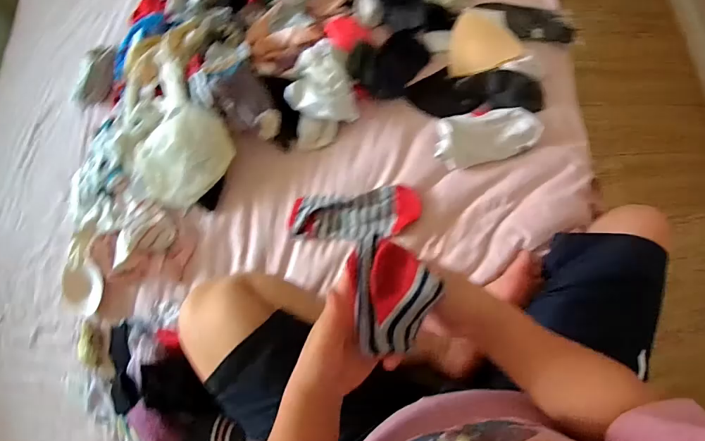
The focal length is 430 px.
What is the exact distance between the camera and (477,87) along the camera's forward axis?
0.626 m

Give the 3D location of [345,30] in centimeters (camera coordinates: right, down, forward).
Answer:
(-2.3, -29.8, 64.2)

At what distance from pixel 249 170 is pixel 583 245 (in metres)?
0.532

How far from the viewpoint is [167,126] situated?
0.637 metres

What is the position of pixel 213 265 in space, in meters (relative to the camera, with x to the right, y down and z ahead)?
(-0.228, 0.072, 0.675)

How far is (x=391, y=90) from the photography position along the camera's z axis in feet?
2.135

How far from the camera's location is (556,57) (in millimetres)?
645

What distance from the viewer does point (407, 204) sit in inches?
24.25

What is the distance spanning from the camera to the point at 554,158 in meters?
0.595

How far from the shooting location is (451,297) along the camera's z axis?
1.336ft

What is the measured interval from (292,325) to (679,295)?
0.900m

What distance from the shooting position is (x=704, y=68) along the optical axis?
84.3cm

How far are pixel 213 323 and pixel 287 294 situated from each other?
0.101 meters

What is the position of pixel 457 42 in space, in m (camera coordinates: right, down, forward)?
(0.158, -0.284, 0.632)

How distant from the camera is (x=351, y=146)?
0.670 metres
